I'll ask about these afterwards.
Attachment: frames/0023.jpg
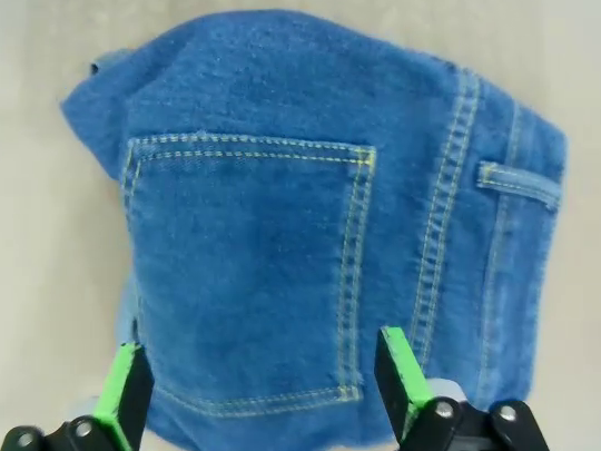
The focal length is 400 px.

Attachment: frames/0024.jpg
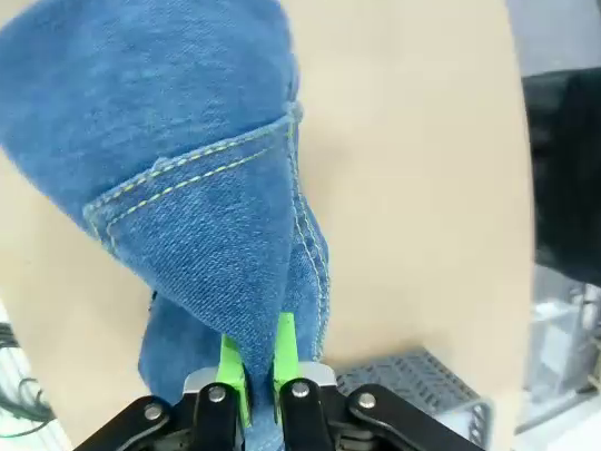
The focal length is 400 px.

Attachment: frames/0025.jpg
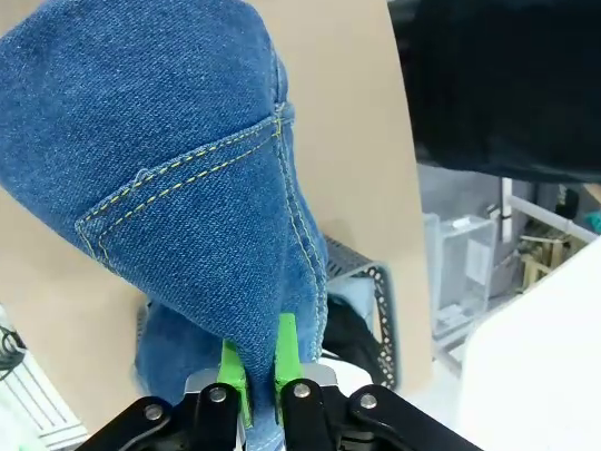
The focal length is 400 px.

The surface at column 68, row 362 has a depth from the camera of 45.6 cm.
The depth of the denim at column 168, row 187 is 10.7 cm.
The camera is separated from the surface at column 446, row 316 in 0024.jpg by 43.0 cm.
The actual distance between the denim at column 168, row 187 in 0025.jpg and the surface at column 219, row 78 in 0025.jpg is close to 3.7 cm.
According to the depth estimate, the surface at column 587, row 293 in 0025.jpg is 98.1 cm from the camera.
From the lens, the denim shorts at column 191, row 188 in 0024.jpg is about 10.8 cm away.
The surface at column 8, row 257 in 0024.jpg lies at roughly 32.8 cm from the camera.
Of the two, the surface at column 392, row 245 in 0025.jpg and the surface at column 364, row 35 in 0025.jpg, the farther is the surface at column 392, row 245 in 0025.jpg.
